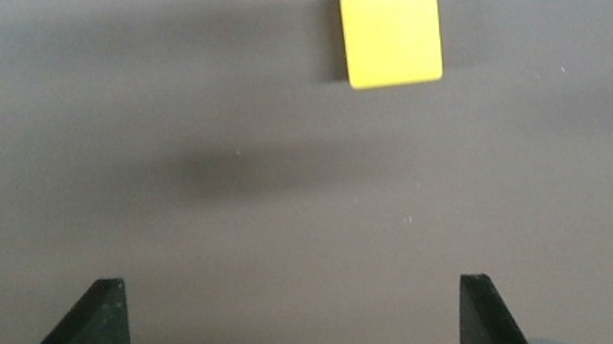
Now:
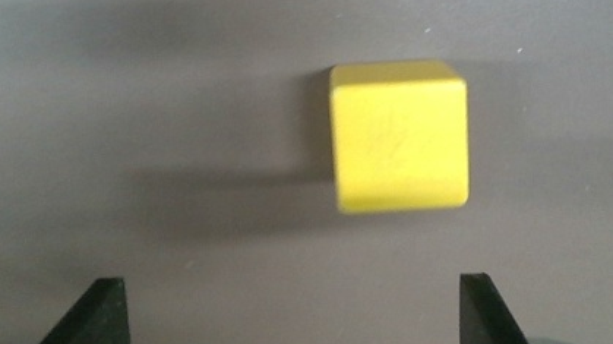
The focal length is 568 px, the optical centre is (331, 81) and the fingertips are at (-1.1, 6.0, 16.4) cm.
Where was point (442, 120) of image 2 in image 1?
[419, 16]
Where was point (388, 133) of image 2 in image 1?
[381, 28]
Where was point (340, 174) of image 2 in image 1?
[349, 60]
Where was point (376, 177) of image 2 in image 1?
[375, 62]
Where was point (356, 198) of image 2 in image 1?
[361, 77]
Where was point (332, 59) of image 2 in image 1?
out of view
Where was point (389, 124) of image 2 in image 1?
[381, 21]
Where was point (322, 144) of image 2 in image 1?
[335, 44]
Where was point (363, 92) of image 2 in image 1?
out of view
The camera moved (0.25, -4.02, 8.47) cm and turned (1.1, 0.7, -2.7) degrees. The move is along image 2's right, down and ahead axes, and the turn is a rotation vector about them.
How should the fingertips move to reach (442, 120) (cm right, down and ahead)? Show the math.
In image 1: (419, 16)
Lens distortion: small
With the camera's turn undone = (419, 16) rotated by (-1.1, -0.7, 2.7) degrees = (414, 31)
Parallax in y = 31 − 120 = -89 px
Pixels from centre = 31 − 81 = -50 px
Depth = (focal length × move down − pixels from centre × move ahead) ÷ parallax = (568 × (-4.02) − (-50) × 8.47) ÷ (-89) = (-2283.36 − (-423.5)) ÷ (-89) = -1859.86 ÷ (-89) = 20.9 cm
Right of the camera = (x − centre x) × depth ÷ focal length = (442 − 331) × 20.9 ÷ 568 = 4.1 cm
Down from the camera = (y − centre y) × depth ÷ focal length = (120 − 81) × 20.9 ÷ 568 = 1.4 cm
From the fingertips = (right, down, depth) − fingertips = (4.1, 1.4, 20.9) − (-1.1, 6.0, 16.4) = (5.2, -4.6, 4.5) cm
Between the fingers? no
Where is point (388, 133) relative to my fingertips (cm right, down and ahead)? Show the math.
In image 1: (381, 28)
Lens distortion: small
With the camera's turn undone = (381, 28) rotated by (-1.1, -0.7, 2.7) degrees = (376, 41)
Parallax in y = 41 − 133 = -92 px
Pixels from centre = 41 − 81 = -40 px
Depth = (focal length × move down − pixels from centre × move ahead) ÷ parallax = (568 × (-4.02) − (-40) × 8.47) ÷ (-92) = (-2283.36 − (-338.8)) ÷ (-92) = -1944.56 ÷ (-92) = 21.1 cm
Right of the camera = (x − centre x) × depth ÷ focal length = (388 − 331) × 21.1 ÷ 568 = 2.1 cm
Down from the camera = (y − centre y) × depth ÷ focal length = (133 − 81) × 21.1 ÷ 568 = 1.9 cm
From the fingertips = (right, down, depth) − fingertips = (2.1, 1.9, 21.1) − (-1.1, 6.0, 16.4) = (3.2, -4.1, 4.7) cm
Between the fingers? no
